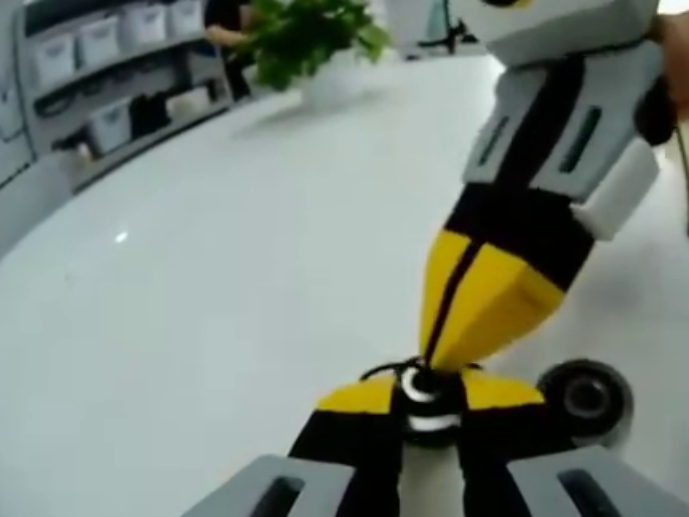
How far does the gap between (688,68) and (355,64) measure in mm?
735

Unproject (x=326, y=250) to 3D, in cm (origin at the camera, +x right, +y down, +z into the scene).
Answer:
(-1.3, -0.6, 25.1)

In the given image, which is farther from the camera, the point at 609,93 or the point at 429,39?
the point at 429,39

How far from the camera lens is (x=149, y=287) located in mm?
265

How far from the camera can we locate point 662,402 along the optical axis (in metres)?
0.089

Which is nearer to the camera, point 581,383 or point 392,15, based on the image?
point 581,383

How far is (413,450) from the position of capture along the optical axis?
121mm

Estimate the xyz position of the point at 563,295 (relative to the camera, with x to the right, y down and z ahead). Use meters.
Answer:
(0.065, 0.013, 0.087)

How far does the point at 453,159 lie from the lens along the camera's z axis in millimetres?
341

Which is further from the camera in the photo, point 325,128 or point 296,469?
point 325,128

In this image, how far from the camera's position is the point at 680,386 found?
8.9 cm

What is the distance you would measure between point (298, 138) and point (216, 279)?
0.361m

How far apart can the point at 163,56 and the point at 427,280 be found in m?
2.880

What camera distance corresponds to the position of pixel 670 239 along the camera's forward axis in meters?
0.157

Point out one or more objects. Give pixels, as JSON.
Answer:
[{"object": "person", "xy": [230, 10]}]

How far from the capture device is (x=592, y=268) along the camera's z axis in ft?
0.544

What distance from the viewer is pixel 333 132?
534 millimetres

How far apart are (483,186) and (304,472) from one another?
0.358 feet
